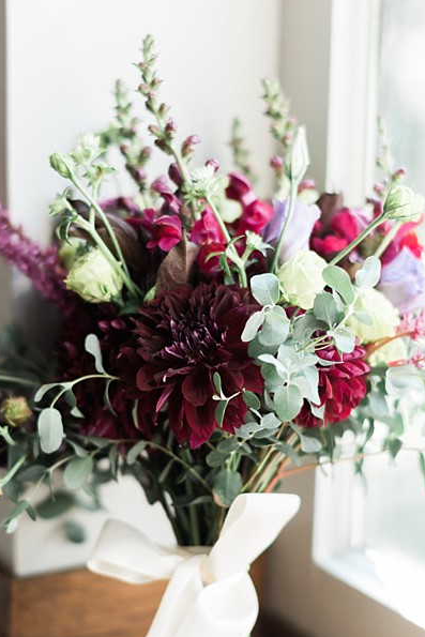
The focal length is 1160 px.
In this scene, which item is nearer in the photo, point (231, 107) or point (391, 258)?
point (391, 258)

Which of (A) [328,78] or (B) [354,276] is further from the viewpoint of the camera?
(A) [328,78]

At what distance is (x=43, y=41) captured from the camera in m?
0.98

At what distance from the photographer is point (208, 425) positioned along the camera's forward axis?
2.38 ft

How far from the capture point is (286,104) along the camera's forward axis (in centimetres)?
99

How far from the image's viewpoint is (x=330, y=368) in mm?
740

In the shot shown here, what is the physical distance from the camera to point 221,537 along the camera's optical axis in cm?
84

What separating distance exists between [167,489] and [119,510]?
0.22 metres

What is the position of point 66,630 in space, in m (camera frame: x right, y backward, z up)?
(-0.14, -1.06, -0.29)

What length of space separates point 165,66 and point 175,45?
2cm

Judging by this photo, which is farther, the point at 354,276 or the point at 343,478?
the point at 343,478

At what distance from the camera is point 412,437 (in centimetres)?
100

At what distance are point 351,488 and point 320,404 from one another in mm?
372

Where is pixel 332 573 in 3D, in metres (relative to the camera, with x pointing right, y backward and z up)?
(0.11, -1.06, -0.24)

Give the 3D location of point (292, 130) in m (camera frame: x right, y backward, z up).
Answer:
(0.06, -0.92, 0.15)

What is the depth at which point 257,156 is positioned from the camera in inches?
43.4

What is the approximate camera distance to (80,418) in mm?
861

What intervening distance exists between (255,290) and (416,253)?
7.8 inches

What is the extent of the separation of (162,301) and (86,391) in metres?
0.11

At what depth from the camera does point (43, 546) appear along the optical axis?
1047 mm

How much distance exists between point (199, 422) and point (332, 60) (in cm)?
44
